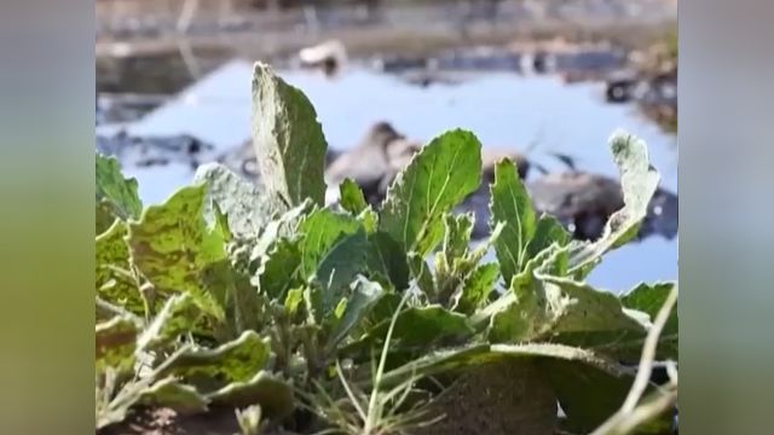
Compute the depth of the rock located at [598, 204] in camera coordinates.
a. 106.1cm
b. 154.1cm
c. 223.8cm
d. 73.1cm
c.
